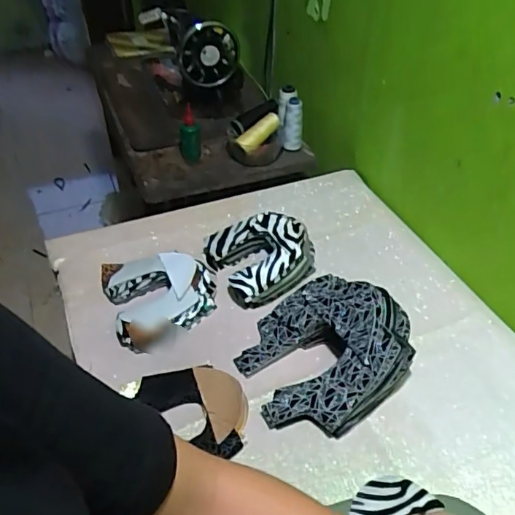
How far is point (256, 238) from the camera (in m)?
0.816
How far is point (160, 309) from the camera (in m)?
0.765
